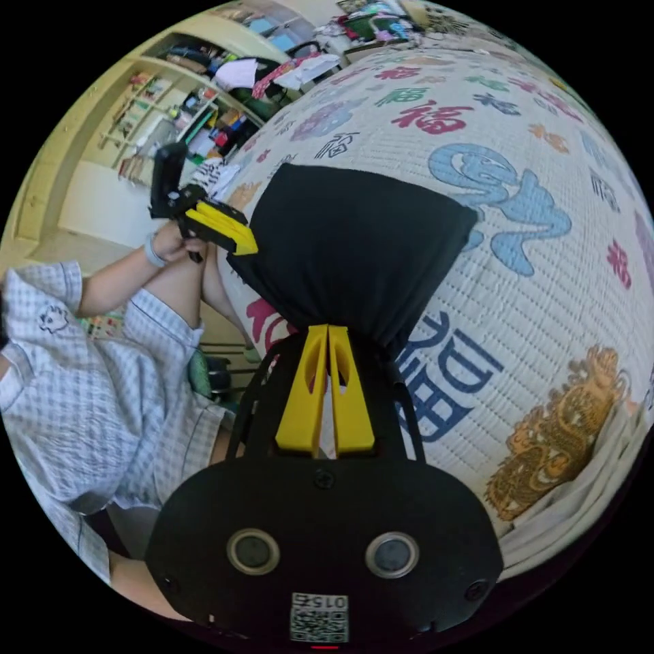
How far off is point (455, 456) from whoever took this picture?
Close to 10.5 centimeters.
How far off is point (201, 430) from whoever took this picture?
Close to 24.1 centimeters.
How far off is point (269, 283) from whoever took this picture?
Close to 21.2 centimeters.
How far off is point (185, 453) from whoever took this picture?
Close to 18.6 centimeters.
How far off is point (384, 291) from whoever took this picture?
Close to 14.3 centimeters.
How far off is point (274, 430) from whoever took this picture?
Close to 6.2 centimeters.
